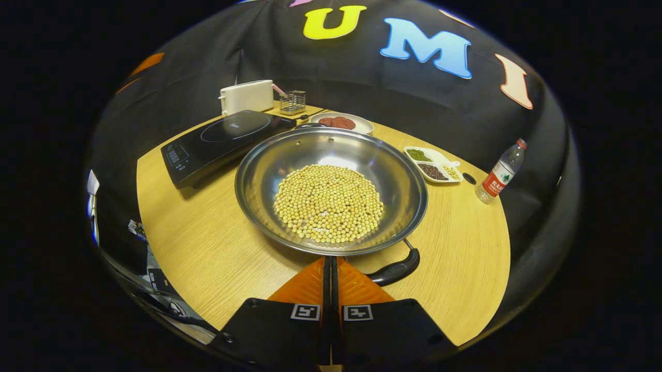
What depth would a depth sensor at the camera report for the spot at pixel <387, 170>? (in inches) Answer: 10.8
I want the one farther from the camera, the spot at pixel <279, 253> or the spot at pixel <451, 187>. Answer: spot at pixel <451, 187>
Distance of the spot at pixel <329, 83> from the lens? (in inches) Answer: 24.3
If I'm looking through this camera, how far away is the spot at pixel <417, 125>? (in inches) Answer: 21.6
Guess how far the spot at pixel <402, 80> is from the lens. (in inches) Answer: 18.1
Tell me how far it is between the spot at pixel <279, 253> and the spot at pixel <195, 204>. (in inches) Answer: 7.4
